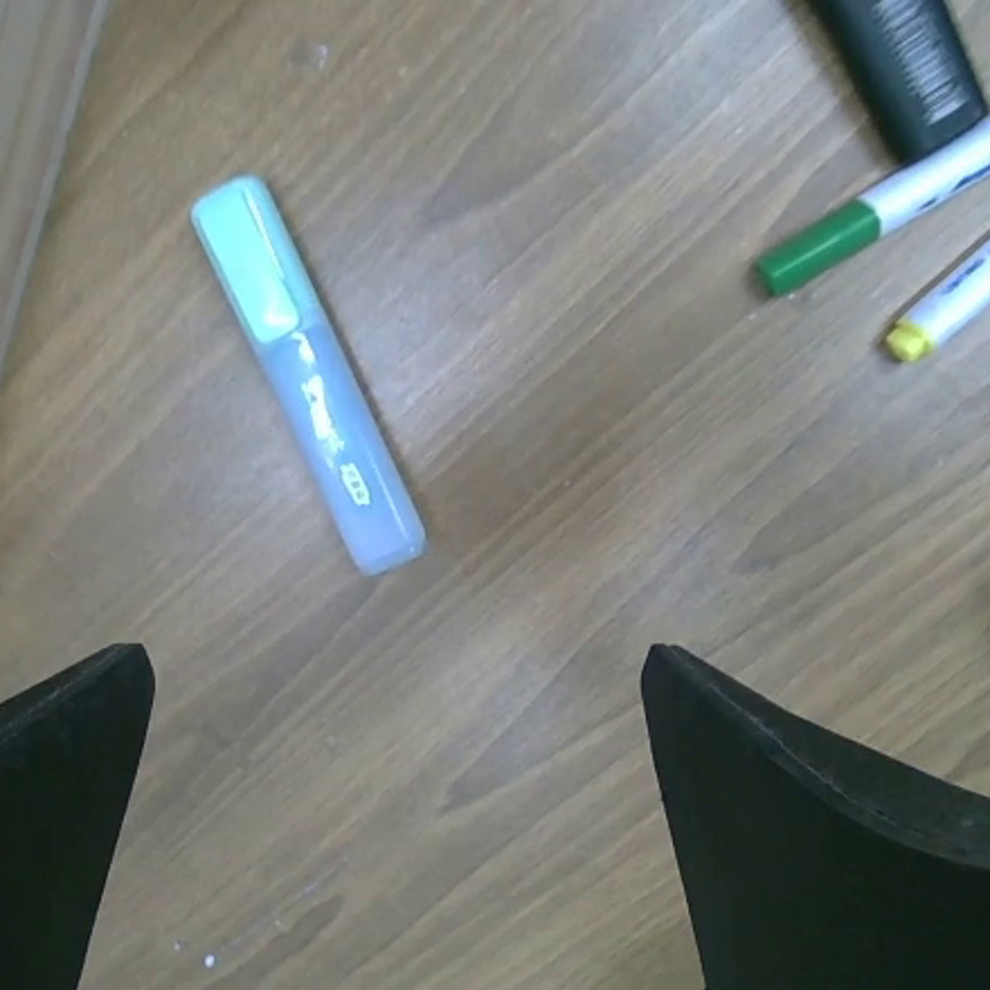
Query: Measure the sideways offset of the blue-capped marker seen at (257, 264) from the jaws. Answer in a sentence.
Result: The side offset from the fingertips to the blue-capped marker seen at (257, 264) works out to 4.1 cm to the left.
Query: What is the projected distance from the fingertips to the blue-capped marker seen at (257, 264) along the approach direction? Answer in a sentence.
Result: The fingertips would draw level with the blue-capped marker seen at (257, 264) after a forward move of 13.5 cm.
